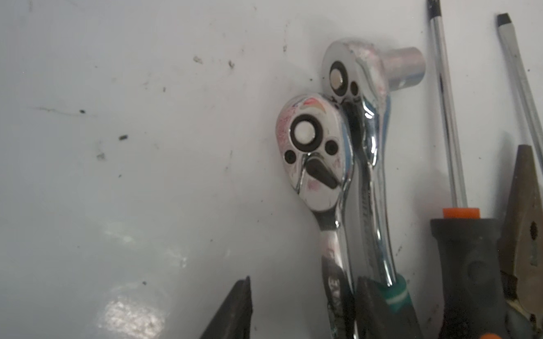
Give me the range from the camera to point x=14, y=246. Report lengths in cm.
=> 10.8
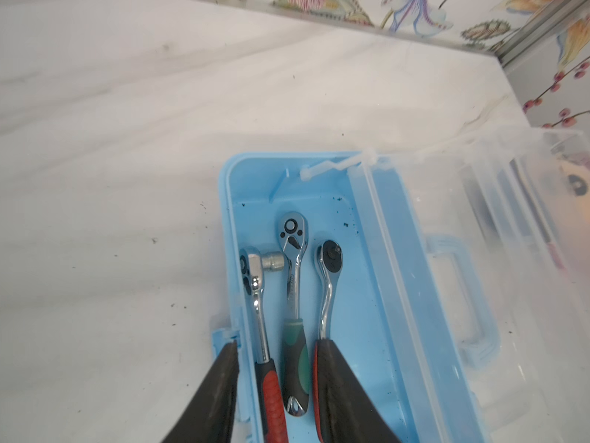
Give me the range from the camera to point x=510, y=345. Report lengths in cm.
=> 30.1
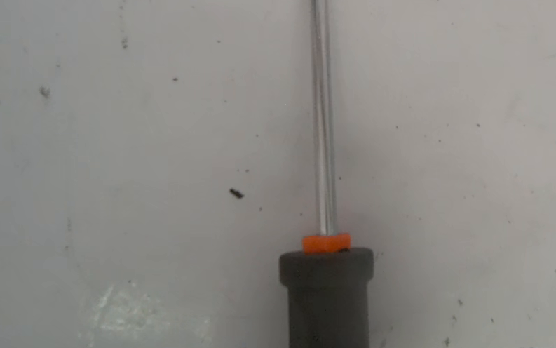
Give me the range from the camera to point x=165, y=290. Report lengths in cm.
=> 14.5
